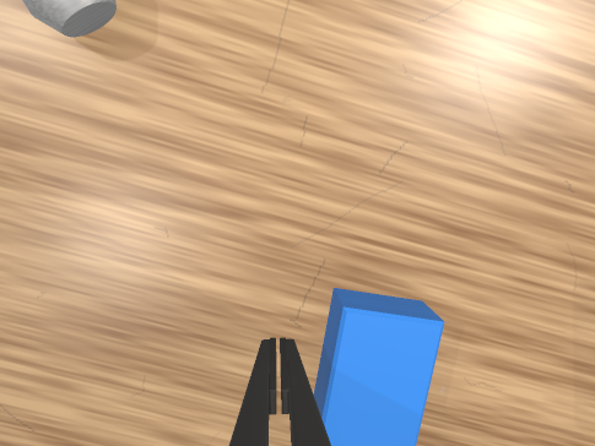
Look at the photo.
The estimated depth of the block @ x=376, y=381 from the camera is 12.5 cm.
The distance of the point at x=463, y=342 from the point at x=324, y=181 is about 6.8 cm.
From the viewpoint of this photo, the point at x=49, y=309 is 13.8 cm away.
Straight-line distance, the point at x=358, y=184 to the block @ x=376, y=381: 5.6 cm.
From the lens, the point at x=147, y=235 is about 13.7 cm away.
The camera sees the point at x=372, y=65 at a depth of 13.4 cm.
